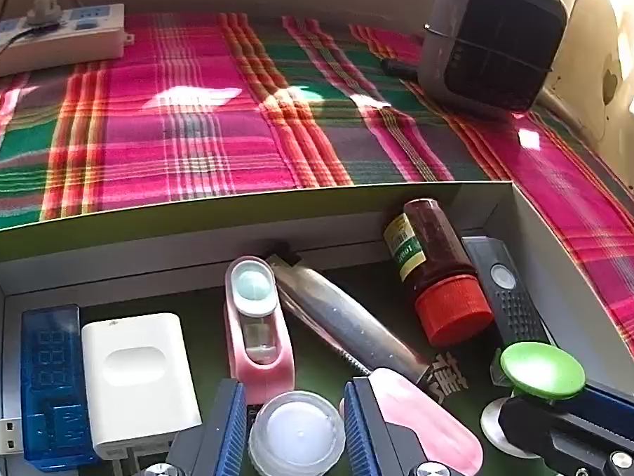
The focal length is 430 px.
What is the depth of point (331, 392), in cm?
14.8
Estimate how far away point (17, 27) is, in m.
0.254
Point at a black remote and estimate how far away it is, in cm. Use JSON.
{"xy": [508, 298], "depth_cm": 16.2}
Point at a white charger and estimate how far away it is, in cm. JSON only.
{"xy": [142, 399], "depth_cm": 11.3}
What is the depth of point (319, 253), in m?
0.180
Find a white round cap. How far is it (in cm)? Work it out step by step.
Pixel: (251, 279)
Edge pixels: (231, 291), (275, 283)
Span in the image = sqrt((275 - 231)**2 + (291 - 283)**2) = 45 px
Real span ~ 1.5 cm
Distance = focal length * real span / span in the image = 430 * 1.5 / 45 = 14.3 cm
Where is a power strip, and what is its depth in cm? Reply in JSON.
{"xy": [91, 32], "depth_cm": 25.5}
